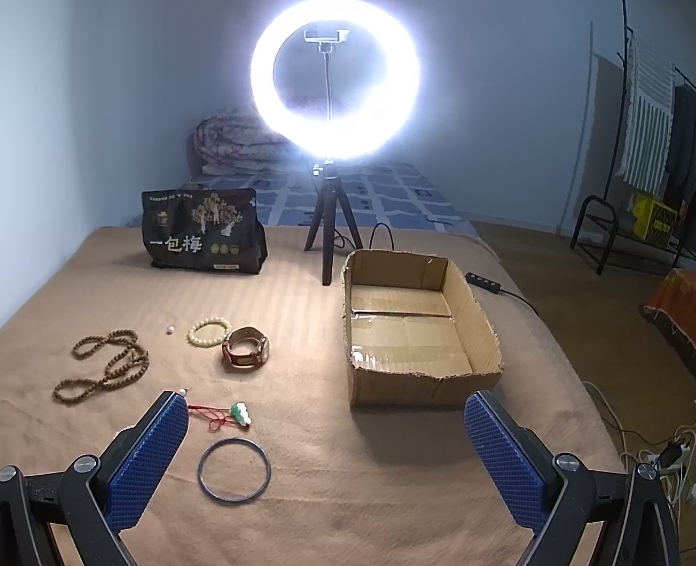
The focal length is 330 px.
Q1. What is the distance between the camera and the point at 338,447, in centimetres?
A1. roughly 29.4 cm

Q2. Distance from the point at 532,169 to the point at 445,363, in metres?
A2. roughly 1.882 m

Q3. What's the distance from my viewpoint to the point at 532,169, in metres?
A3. roughly 1.736 m

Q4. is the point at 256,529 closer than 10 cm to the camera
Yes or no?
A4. no

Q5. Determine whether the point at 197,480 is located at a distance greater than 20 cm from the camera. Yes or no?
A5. yes

